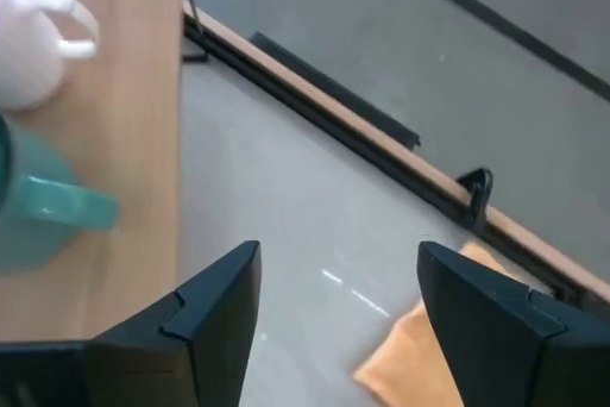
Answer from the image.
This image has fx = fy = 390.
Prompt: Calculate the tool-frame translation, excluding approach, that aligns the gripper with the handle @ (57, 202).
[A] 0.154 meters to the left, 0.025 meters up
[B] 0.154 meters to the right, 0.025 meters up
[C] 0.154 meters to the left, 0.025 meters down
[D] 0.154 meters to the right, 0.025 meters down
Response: C

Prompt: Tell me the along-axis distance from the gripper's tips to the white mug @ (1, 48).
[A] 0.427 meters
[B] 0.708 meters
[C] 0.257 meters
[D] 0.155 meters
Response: D

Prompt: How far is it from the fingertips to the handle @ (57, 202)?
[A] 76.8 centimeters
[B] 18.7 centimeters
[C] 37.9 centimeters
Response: B

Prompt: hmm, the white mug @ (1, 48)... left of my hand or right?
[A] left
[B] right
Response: A

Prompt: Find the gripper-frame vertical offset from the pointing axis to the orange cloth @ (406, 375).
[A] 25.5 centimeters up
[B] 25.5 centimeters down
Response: B

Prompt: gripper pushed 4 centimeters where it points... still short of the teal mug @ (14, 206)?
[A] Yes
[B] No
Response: A

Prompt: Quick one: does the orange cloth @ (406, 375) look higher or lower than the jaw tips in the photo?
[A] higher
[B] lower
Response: B

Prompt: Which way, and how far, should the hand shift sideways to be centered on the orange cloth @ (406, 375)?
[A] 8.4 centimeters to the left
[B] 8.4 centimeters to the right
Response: B

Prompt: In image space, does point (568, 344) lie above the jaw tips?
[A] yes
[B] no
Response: B

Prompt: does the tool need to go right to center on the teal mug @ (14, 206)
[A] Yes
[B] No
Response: B

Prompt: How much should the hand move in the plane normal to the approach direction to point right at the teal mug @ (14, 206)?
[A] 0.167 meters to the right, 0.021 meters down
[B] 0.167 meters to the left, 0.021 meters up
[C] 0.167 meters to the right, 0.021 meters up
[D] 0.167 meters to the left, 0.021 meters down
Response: D

